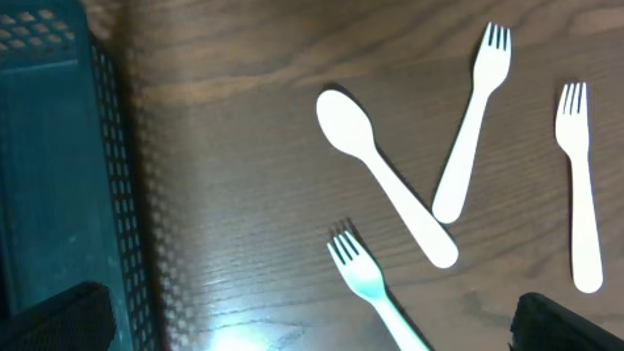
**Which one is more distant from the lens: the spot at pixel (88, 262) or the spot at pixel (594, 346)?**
the spot at pixel (88, 262)

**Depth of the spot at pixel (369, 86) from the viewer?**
around 32.6cm

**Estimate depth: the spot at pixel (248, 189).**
around 32.0cm

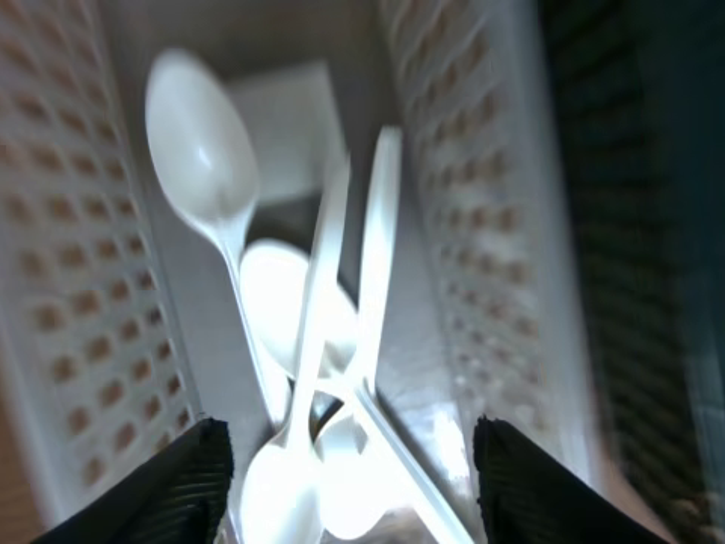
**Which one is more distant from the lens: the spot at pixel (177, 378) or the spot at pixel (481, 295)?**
the spot at pixel (177, 378)

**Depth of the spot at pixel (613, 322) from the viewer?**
around 16.8cm

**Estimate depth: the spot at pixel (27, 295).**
around 11.1cm

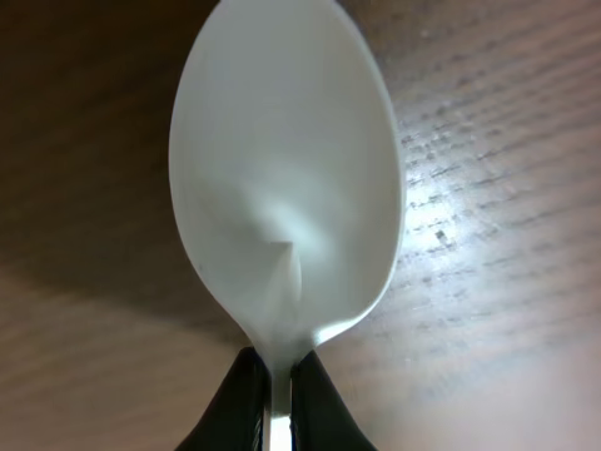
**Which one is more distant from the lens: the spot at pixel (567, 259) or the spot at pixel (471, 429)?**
the spot at pixel (471, 429)

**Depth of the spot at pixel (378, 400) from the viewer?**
around 11.9cm

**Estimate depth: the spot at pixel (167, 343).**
around 9.9cm

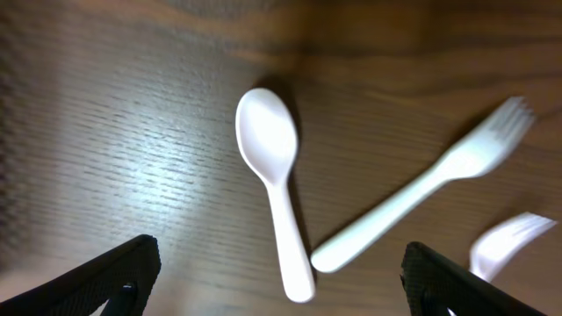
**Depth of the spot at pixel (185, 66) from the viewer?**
around 15.1cm

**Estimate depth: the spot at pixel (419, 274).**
around 8.4cm

